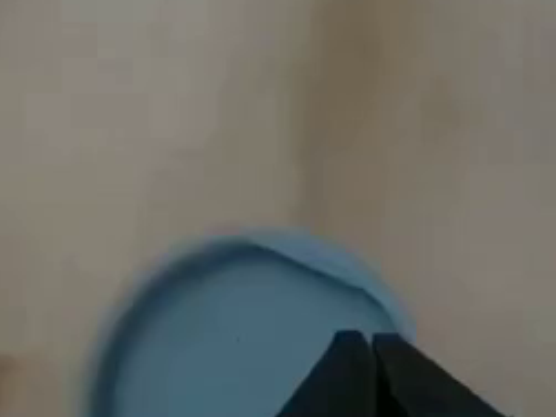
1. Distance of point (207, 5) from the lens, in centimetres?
22 centimetres.
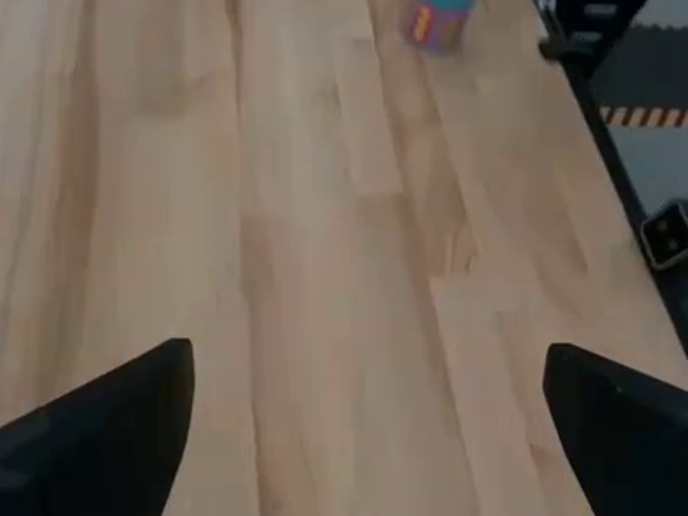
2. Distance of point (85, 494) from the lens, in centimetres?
6 centimetres.
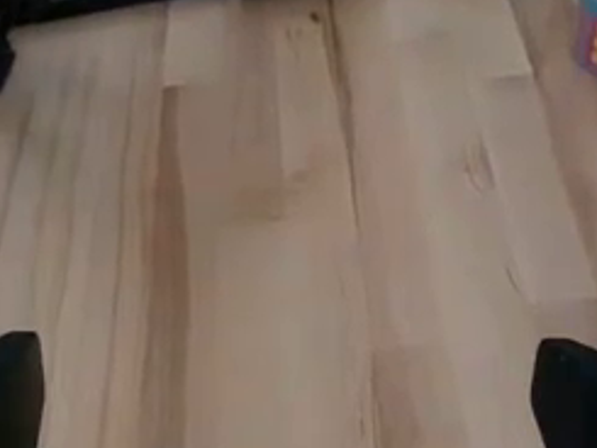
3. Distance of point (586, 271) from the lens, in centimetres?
48 centimetres.
